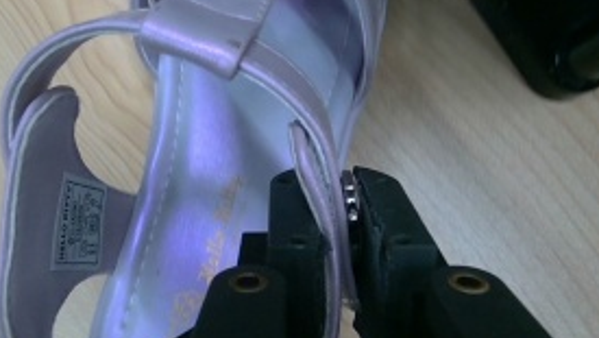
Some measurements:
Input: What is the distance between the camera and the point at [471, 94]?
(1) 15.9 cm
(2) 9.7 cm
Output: 1
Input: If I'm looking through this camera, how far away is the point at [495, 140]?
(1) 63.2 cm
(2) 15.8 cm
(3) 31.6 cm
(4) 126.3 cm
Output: 2
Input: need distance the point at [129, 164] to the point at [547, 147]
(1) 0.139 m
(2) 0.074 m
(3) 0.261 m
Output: 1
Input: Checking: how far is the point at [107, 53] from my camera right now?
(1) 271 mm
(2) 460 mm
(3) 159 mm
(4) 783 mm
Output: 3
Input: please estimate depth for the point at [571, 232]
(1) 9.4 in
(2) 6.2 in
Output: 2
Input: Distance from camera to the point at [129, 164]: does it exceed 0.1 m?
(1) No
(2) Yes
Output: 2
